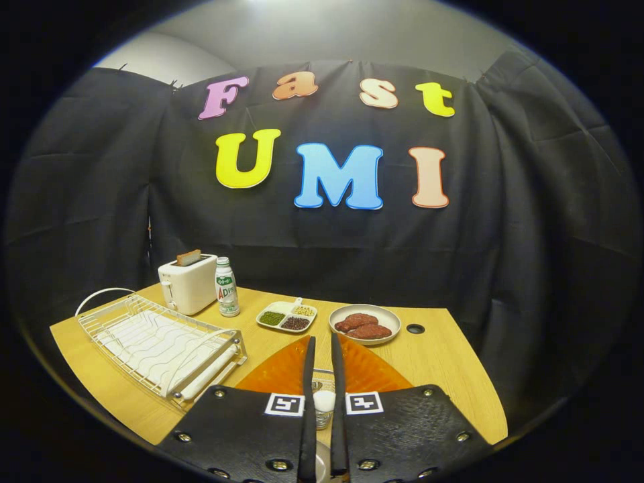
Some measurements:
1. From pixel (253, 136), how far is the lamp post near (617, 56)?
I can't tell, because I don't see any lamp post.
2. Locate a wooden table with one point.
(448, 363)
